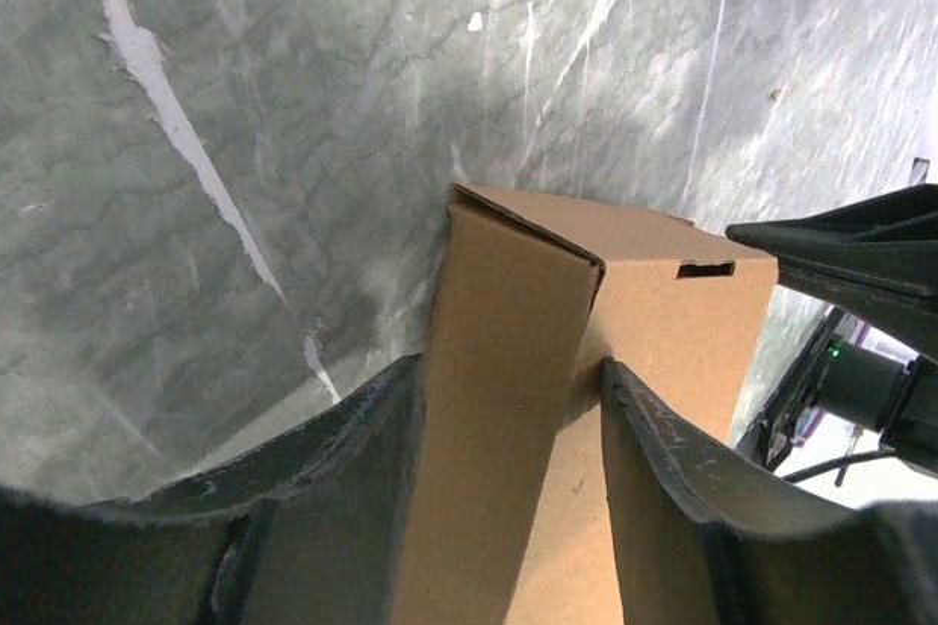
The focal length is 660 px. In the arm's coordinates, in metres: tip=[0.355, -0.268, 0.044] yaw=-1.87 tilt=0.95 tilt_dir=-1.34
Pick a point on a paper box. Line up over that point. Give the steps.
Paper box: at (518, 382)
Spot straight below the gripper: (510, 371)
Gap right in the picture ≈ 0.000 m
Gap up in the picture ≈ -0.002 m
Picture right, in the arm's axes = (cos(yaw), sin(yaw)) = (cos(-1.87), sin(-1.87)) = (-0.295, -0.956)
Picture up, in the arm's axes = (-sin(yaw), cos(yaw)) = (0.956, -0.295)
Move = gap right · picture right + gap up · picture up = 0.000 · (-0.295, -0.956) + (-0.002) · (0.956, -0.295) = (-0.002, 0.001) m
New position = tip + move = (0.355, -0.268) + (-0.002, 0.001) = (0.353, -0.267) m
Distance to move = √((-0.002)² + 0.001²) = 0.002 m
Lined up to begin with (within 0.02 m)? 0.002 < 0.02, so yes
